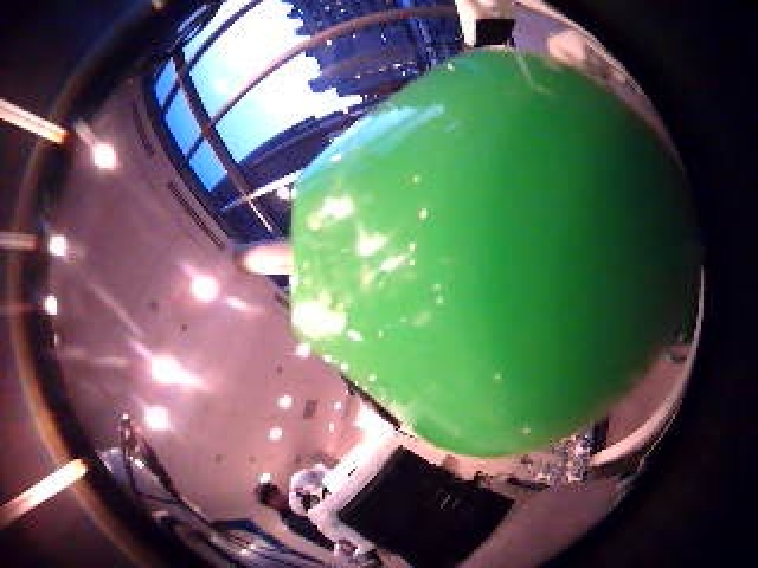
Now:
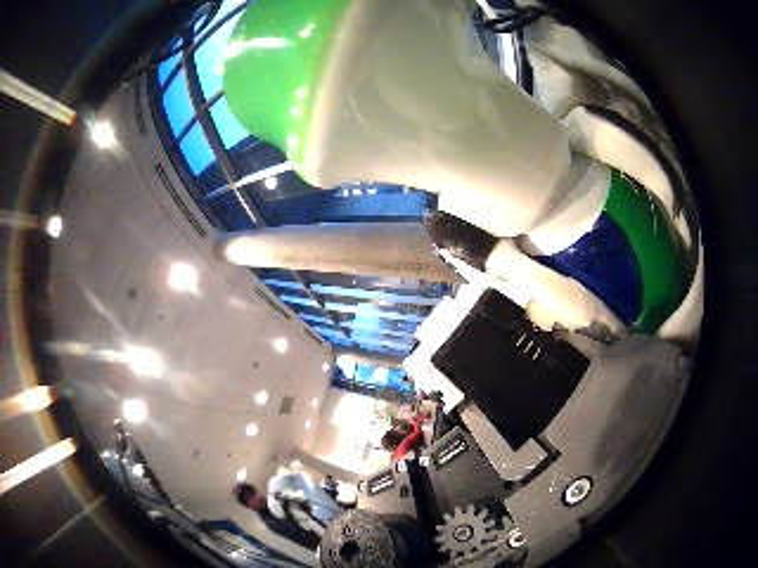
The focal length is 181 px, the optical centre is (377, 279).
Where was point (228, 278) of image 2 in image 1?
[248, 287]
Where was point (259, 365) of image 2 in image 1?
[282, 370]
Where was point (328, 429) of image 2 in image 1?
[351, 431]
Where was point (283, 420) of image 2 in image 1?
[306, 423]
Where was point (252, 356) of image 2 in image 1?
[275, 361]
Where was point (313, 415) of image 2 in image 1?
[337, 417]
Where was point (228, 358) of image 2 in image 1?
[252, 364]
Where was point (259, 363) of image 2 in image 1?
[282, 368]
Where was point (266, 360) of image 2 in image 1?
[289, 365]
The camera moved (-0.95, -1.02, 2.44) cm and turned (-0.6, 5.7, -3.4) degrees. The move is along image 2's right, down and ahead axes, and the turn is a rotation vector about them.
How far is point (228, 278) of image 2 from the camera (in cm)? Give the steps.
In image 1: (248, 287)
Lens distortion: too large to triangulate
Estimated depth ~ 285.2 cm
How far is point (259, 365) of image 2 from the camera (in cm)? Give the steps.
In image 1: (282, 370)
Lens distortion: too large to triangulate
Estimated depth ~ 345.2 cm
